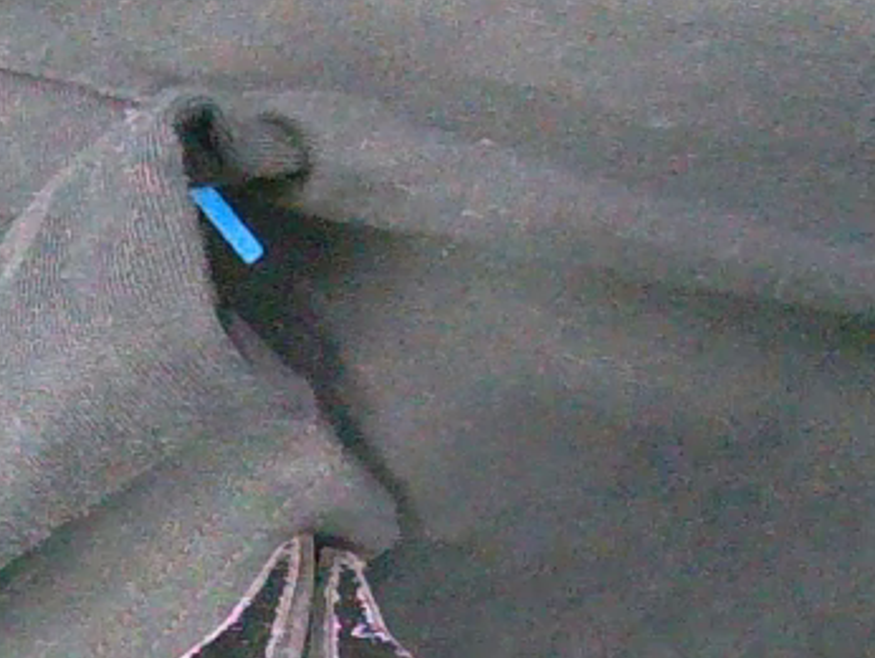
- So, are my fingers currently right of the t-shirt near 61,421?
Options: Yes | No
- Yes
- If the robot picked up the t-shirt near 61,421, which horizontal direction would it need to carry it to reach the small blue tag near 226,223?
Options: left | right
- right
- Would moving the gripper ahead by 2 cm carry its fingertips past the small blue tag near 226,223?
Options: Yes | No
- No
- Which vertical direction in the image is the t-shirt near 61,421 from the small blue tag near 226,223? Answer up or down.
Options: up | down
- down
